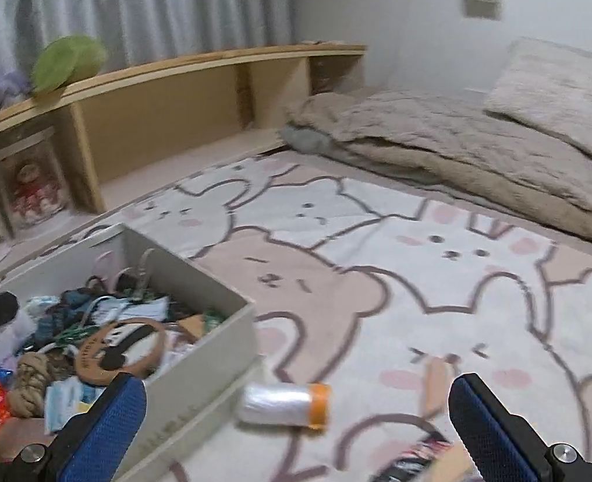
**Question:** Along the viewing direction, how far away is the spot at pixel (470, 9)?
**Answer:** approx. 88.1 cm

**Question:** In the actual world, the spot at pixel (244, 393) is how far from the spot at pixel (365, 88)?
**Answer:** approx. 116.9 cm

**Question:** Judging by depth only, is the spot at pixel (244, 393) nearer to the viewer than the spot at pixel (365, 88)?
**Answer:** yes

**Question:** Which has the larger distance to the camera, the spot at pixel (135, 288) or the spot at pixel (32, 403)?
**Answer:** the spot at pixel (135, 288)

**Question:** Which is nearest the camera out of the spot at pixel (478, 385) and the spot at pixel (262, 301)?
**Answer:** the spot at pixel (478, 385)

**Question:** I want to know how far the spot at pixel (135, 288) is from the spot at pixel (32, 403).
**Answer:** approx. 21.1 cm

